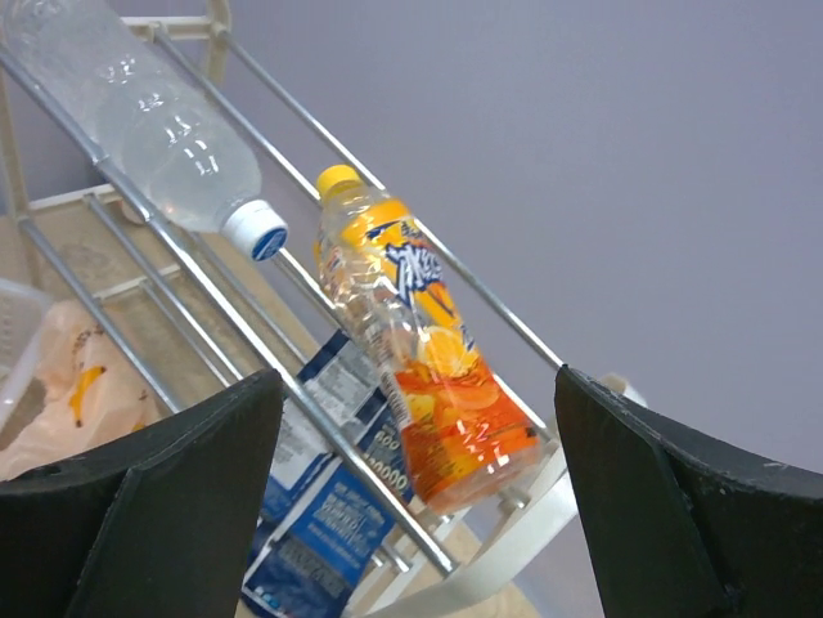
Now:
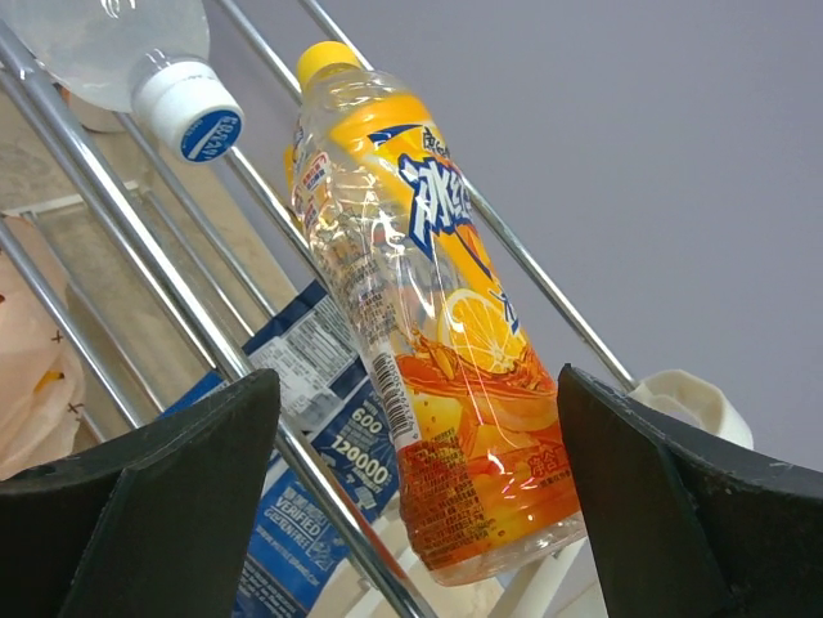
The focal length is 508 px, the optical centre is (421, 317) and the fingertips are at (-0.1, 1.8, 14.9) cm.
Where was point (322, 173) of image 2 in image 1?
[338, 260]
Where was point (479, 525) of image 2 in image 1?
[447, 467]
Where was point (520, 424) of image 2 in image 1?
[470, 405]
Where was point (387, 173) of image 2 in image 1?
[379, 257]
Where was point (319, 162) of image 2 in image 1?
[335, 254]
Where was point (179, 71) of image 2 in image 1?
[248, 208]
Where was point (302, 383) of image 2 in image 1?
[333, 414]
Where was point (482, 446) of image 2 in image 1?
[447, 420]
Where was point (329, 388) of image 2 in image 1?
[355, 416]
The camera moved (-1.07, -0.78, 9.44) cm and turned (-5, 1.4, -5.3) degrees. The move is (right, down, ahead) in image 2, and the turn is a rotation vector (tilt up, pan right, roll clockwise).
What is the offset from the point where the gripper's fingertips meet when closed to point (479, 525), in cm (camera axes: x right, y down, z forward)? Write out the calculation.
Match in image 1: (447, 467)
Lens distortion: small
Without the rotation = (447, 467) rotated by (5, -1.4, 5.3) degrees = (423, 421)
Disparity in y = 421 − 525 = -104 px
Pixels from centre = 421 − 317 = 104 px
Depth = (focal length × move down − pixels from centre × move ahead) / disparity = (508 × (-0.78) − 104 × 9.44) / (-104) = (-396.24 − 981.76) / (-104) = -1378 / (-104) = 13.2 cm
Right of the camera = (x − centre x) × depth / focal length = (479 − 421) × 13.2 / 508 = 1.5 cm
Down from the camera = (y − centre y) × depth / focal length = (525 − 317) × 13.2 / 508 = 5.4 cm
From the fingertips = (right, down, depth) − fingertips = (1.5, 5.4, 13.2) − (-0.1, 1.8, 14.9) = (1.6, 3.6, -1.7) cm
Between the fingers? maybe
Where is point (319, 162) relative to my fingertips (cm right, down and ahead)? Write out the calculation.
Match in image 1: (335, 254)
Lens distortion: small
Without the rotation = (335, 254) rotated by (5, -1.4, 5.3) degrees = (329, 200)
Disparity in y = 200 − 162 = 38 px
Pixels from centre = 200 − 317 = -117 px
Depth = (focal length × move down − pixels from centre × move ahead) / disparity = (508 × (-0.78) − (-117) × 9.44) / 38 = (-396.24 − (-1104.48)) / 38 = 708.24 / 38 = 18.6 cm
Right of the camera = (x − centre x) × depth / focal length = (319 − 421) × 18.6 / 508 = -3.7 cm
Down from the camera = (y − centre y) × depth / focal length = (162 − 317) × 18.6 / 508 = -5.7 cm
From the fingertips = (right, down, depth) − fingertips = (-3.7, -5.7, 18.6) − (-0.1, 1.8, 14.9) = (-3.6, -7.5, 3.7) cm
Between the fingers? no
